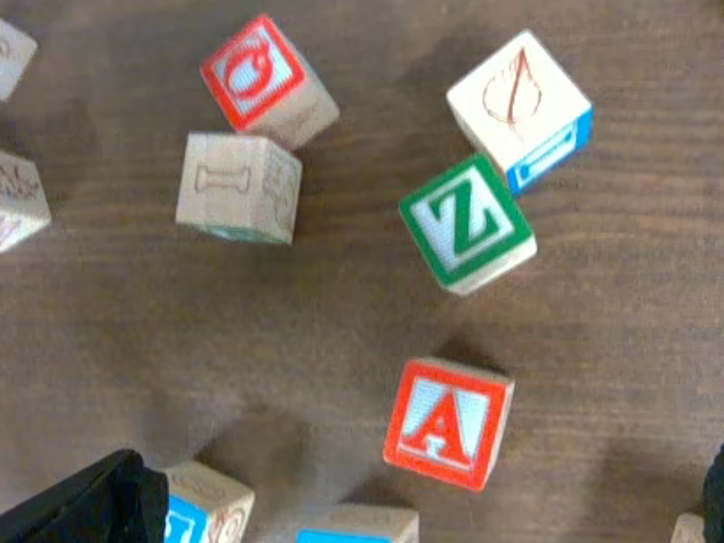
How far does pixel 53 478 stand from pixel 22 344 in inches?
2.28

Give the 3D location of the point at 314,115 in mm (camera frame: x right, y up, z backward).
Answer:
(-17, 56, -208)

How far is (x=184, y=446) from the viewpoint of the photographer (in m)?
0.222

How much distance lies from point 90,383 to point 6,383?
1.74 inches

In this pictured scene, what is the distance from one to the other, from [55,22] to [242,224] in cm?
16.0

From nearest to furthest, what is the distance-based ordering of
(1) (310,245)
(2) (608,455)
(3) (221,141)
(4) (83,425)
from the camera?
(2) (608,455) < (3) (221,141) < (1) (310,245) < (4) (83,425)

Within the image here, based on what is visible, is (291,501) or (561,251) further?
(291,501)

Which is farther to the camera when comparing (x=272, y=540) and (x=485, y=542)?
(x=272, y=540)

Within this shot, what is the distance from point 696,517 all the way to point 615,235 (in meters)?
0.088

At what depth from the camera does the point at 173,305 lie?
0.756ft

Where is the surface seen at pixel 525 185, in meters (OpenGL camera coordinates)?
(0.055, 0.028, -0.187)

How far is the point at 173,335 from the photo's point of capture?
9.01 inches

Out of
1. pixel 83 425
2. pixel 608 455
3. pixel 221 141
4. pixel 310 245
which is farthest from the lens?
pixel 83 425

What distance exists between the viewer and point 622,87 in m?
0.184

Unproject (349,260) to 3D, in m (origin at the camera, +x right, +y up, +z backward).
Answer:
(-0.004, 0.004, -0.209)

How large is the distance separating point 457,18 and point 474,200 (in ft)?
0.271

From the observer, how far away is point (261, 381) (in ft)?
0.703

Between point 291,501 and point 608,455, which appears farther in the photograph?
point 291,501

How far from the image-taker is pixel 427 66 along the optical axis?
20.8 centimetres

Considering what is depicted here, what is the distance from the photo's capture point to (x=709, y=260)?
17.0 cm

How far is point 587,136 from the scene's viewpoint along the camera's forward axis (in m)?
0.180

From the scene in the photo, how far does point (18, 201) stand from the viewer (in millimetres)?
243
